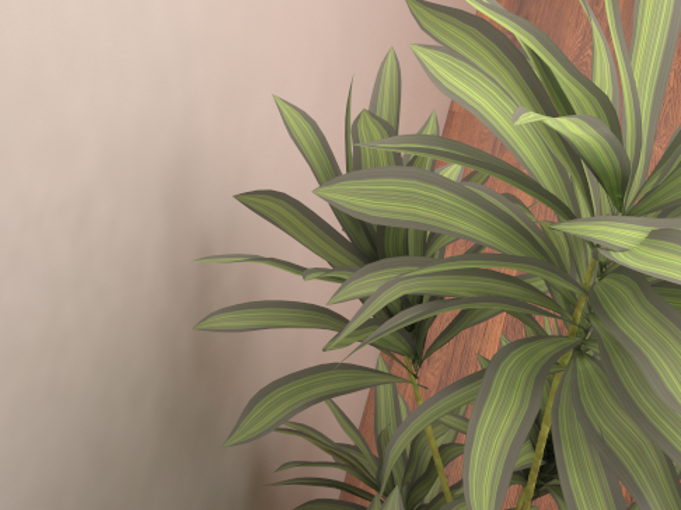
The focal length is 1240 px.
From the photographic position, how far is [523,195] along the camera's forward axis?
3.28 meters

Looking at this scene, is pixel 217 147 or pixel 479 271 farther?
pixel 217 147

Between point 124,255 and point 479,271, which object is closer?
point 479,271

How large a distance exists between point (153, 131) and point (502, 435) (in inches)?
29.9

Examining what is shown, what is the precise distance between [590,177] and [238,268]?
34.8 inches

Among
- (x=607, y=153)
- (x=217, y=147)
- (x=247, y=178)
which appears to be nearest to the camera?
(x=607, y=153)

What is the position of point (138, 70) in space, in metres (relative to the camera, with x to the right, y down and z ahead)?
(-0.27, -0.25, 1.71)

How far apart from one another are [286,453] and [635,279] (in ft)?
4.82

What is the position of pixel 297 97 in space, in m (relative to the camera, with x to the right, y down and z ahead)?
(-0.08, -0.29, 2.30)

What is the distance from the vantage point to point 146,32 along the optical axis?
1713 mm

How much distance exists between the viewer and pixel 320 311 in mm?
1877

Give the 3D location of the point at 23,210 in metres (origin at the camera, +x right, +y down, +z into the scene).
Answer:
(-0.37, -0.05, 1.49)

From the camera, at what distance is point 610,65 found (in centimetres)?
135

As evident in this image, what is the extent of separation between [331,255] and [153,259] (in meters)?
0.27

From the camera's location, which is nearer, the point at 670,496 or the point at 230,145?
the point at 670,496

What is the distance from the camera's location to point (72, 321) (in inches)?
64.4

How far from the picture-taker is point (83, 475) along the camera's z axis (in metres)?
1.72

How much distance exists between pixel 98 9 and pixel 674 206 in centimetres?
78

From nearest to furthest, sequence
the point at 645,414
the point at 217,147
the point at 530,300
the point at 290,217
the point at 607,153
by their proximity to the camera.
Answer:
the point at 607,153 < the point at 645,414 < the point at 530,300 < the point at 290,217 < the point at 217,147

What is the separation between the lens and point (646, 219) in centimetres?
115

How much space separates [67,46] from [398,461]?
3.69 ft

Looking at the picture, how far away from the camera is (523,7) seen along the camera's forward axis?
359 centimetres

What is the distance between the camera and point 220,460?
2.20 meters
